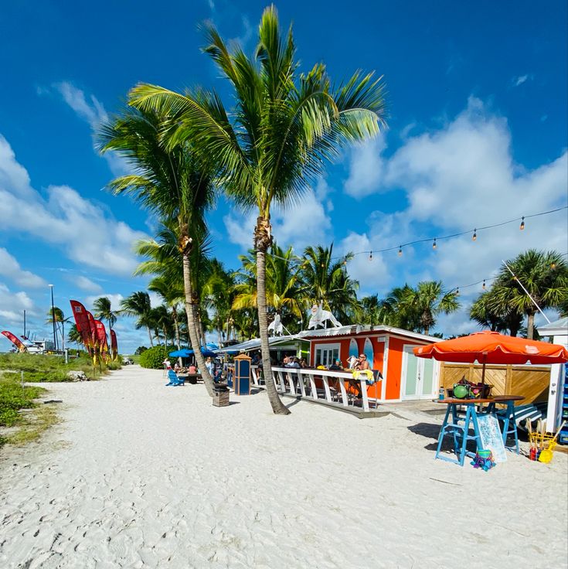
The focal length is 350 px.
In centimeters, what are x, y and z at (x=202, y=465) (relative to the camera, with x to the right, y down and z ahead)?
(-127, 284, 540)

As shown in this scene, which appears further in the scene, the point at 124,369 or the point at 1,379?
the point at 124,369

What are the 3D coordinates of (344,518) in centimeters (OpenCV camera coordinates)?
(68, 265, 392)

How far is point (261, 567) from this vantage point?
9.82 feet

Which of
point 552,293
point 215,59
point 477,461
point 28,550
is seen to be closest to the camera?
point 28,550

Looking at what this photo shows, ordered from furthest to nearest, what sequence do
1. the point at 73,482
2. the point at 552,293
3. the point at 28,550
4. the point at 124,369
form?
the point at 124,369 → the point at 552,293 → the point at 73,482 → the point at 28,550

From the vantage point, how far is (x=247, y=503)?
4156 mm

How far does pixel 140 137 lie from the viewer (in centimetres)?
1180

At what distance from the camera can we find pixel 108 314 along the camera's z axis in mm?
51250

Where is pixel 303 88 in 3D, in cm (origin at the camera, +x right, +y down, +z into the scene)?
(49, -499, 880)

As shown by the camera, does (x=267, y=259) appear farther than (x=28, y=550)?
Yes

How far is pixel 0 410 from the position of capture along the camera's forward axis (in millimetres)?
8180

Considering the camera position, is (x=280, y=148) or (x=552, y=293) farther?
(x=552, y=293)

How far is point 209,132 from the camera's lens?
31.1ft

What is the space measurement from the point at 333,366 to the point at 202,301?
71.3 feet

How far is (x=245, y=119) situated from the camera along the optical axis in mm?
9773

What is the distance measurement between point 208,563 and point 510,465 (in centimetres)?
582

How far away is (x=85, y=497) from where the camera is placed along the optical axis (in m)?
4.05

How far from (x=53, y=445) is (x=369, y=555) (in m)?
5.64

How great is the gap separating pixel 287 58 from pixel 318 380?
39.7 feet

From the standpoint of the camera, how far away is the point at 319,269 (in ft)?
69.4

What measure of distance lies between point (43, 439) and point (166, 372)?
64.3 feet

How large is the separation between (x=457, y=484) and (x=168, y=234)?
15945mm
